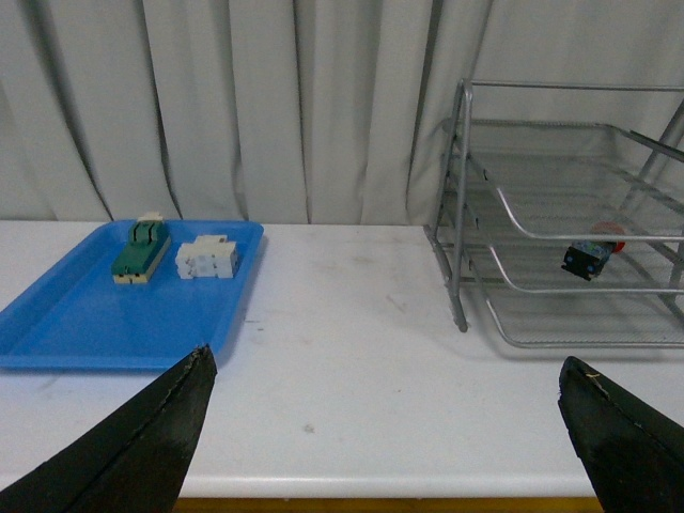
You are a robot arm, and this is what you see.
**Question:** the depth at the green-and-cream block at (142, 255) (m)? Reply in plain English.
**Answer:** Along the camera's viewing axis, the green-and-cream block at (142, 255) is 0.593 m out.

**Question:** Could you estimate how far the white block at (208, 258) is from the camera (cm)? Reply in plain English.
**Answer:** In this image, the depth of the white block at (208, 258) is roughly 58.5 cm.

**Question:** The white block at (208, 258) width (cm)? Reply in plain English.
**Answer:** The white block at (208, 258) measures 8.3 cm across.

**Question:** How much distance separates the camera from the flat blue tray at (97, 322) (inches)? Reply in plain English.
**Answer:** From where the picture was taken, the flat blue tray at (97, 322) is about 20.4 in away.

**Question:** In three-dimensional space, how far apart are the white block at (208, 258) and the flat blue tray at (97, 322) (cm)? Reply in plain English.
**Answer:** The white block at (208, 258) and the flat blue tray at (97, 322) sit about 15.6 cm from each other.

